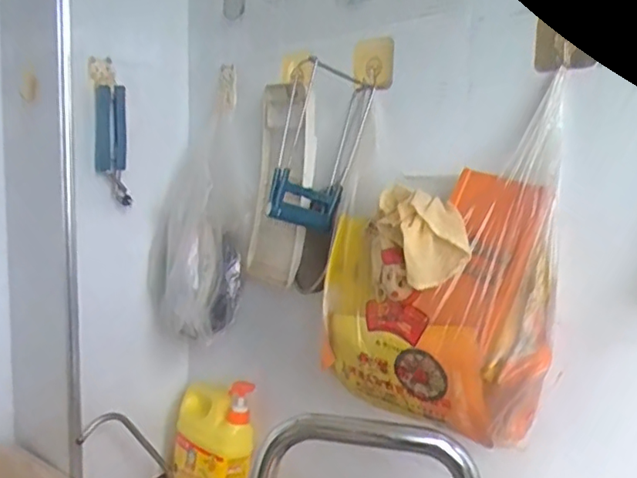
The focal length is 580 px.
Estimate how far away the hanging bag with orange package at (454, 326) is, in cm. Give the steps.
Opposite edges: (538, 106), (521, 440)
True span ≈ 32.5 cm
Span in pixels = √((538 − 521)² + (440 − 106)²) = 334 px
Distance = focal length × true span / span in pixels = 580 × 32.5 / 334 = 56.4 cm
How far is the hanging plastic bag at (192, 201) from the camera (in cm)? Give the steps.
Opposite edges: (221, 65), (207, 339)
True span ≈ 37.6 cm
Span in pixels = √((221 − 207)² + (339 − 65)²) = 274 px
Distance = focal length × true span / span in pixels = 580 × 37.6 / 274 = 79.6 cm
